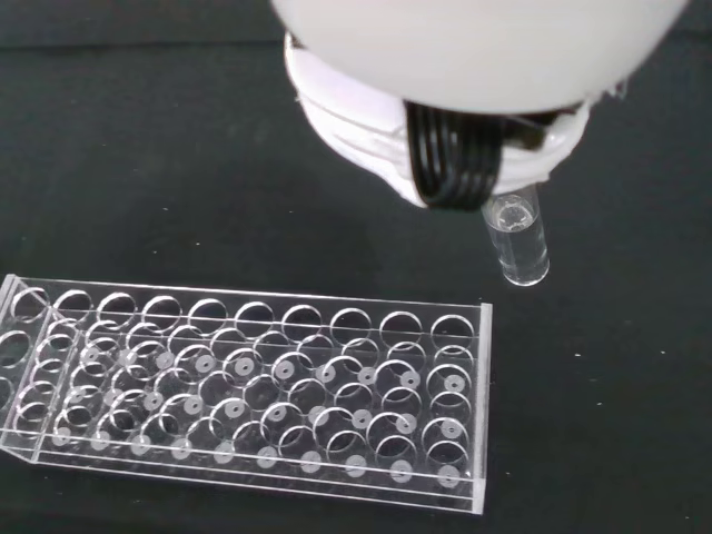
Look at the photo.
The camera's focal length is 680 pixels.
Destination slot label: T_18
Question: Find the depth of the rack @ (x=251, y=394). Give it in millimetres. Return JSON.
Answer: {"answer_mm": 384}

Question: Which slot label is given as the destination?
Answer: The destination slot is T_18.

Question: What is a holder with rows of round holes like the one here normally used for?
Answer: It is used to hold test tubes upright.

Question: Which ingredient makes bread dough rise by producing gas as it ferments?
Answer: Yeast

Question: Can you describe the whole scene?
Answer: A white robotic gripper with a black ribbed part reaches in from the top, with a clear tube of liquid just below it. A transparent rack with rows of round holes sits at the lower left. Everything is set against a dark surface dotted with small white specks.

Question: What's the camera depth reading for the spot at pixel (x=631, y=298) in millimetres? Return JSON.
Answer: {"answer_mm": 388}

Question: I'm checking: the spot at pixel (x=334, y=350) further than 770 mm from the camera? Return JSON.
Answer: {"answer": false}

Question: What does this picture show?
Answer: It shows a white gripper and a tube of clear liquid near a transparent rack on a dark surface.

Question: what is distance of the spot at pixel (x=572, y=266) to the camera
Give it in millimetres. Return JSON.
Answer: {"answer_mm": 402}

